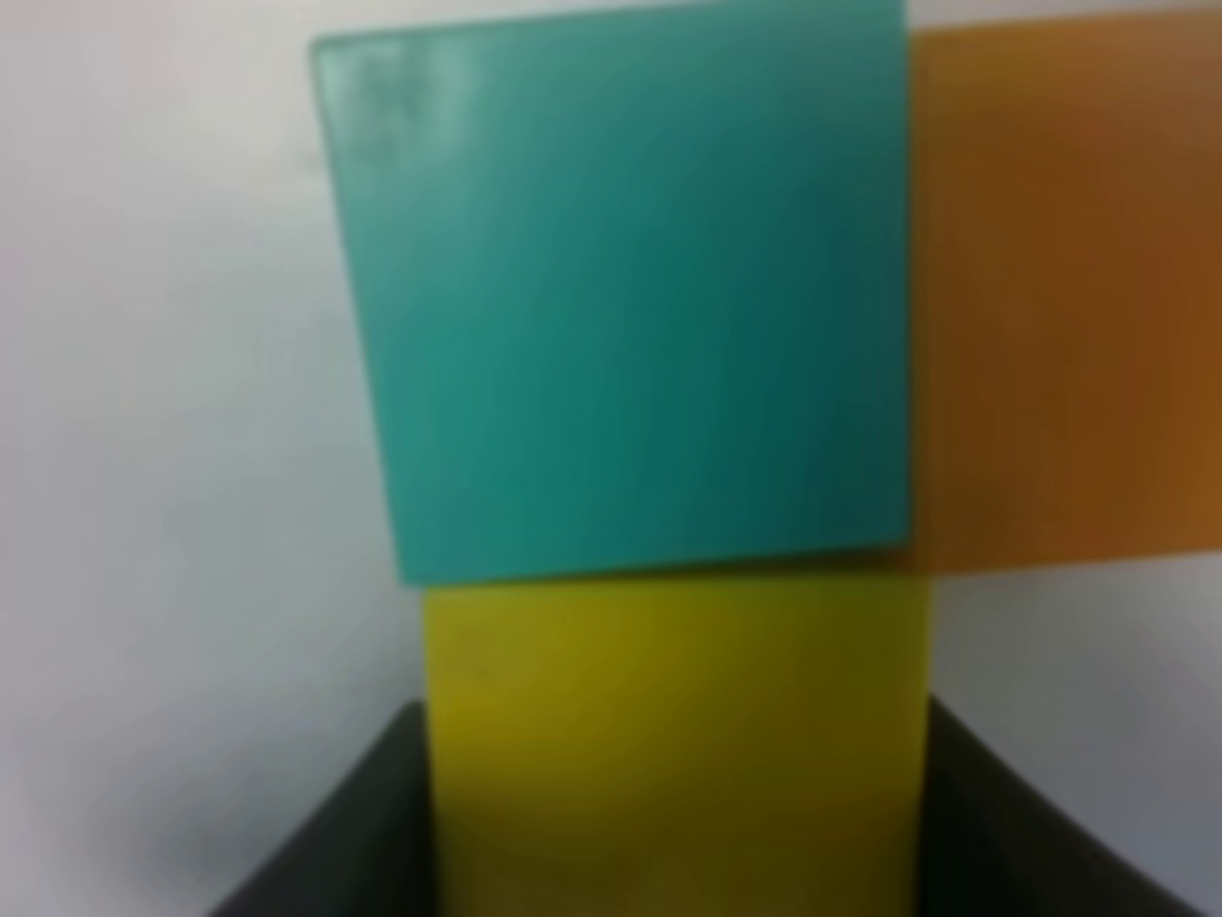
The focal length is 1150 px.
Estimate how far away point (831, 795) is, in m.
0.099
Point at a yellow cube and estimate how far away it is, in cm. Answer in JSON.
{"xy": [676, 736], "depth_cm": 9.7}
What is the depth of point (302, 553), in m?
0.119
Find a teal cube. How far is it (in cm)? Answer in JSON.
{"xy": [631, 285], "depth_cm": 8.4}
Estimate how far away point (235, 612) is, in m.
0.120
